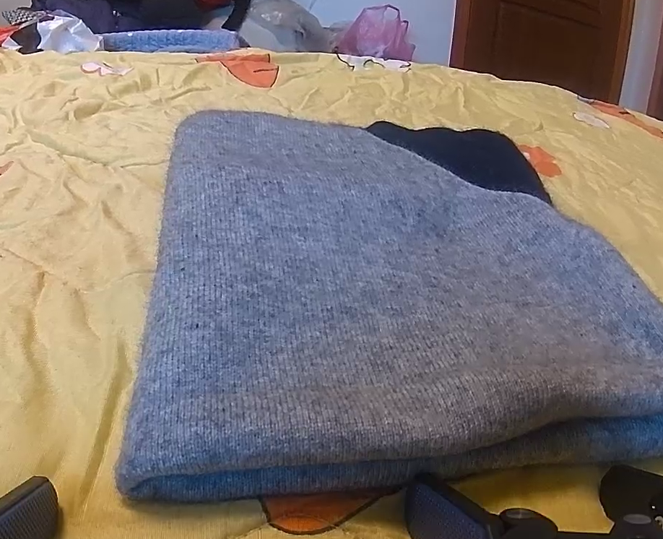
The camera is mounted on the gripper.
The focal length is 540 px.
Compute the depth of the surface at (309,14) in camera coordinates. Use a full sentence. Seen from the camera, the surface at (309,14) lies at a depth of 187.4 centimetres.
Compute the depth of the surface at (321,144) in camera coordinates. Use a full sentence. Seen from the camera, the surface at (321,144) lies at a depth of 27.0 centimetres.
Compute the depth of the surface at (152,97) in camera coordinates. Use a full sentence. Seen from the camera, the surface at (152,97) lies at a depth of 47.5 centimetres.
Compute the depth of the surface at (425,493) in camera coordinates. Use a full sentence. Seen from the camera, the surface at (425,493) lies at a depth of 12.8 centimetres.
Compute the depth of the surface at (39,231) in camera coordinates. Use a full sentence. Seen from the camera, the surface at (39,231) lies at a depth of 24.7 centimetres.
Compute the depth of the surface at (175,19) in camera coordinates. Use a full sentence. Seen from the camera, the surface at (175,19) lies at a depth of 146.7 centimetres.
